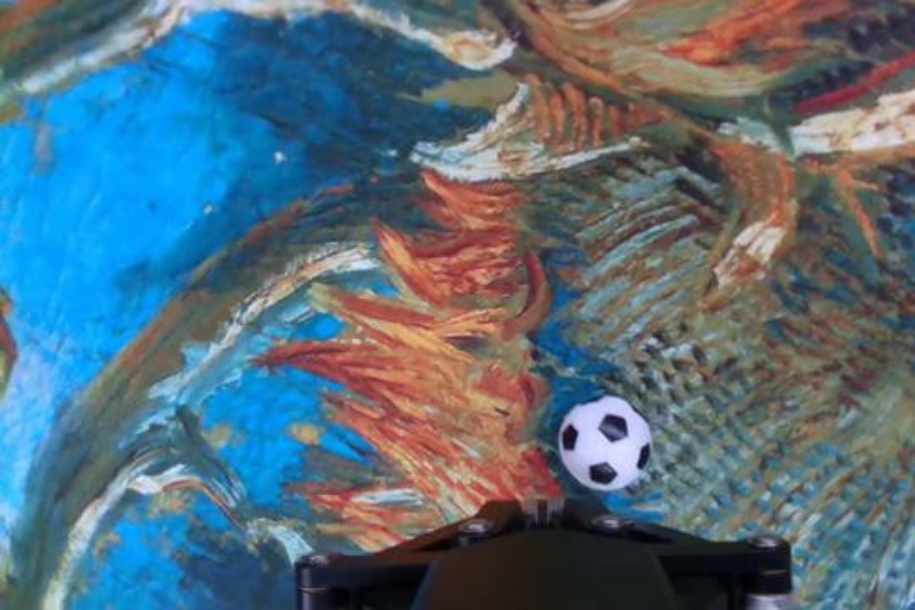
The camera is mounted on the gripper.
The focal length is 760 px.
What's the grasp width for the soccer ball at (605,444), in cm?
3.4 centimeters
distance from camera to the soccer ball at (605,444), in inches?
10.9 inches
